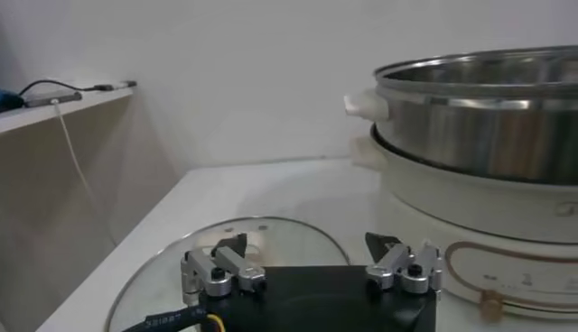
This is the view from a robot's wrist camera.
[INFO] larger camera distance the spot at pixel (385, 282) or the spot at pixel (232, 59): spot at pixel (232, 59)
[INFO] lens-to-spot at pixel (99, 242) distance (millimetres): 847
[INFO] real distance the spot at pixel (232, 59) to the spot at pixel (415, 192) (millimetres): 494
[INFO] depth to the spot at pixel (332, 209) (millimetres): 497
[INFO] estimated depth of the spot at pixel (415, 192) (millimetres): 298
[INFO] the spot at pixel (385, 282)–the spot at pixel (99, 242) distance (millimetres): 929
[INFO] camera range to the spot at pixel (236, 199) (millimetres): 562
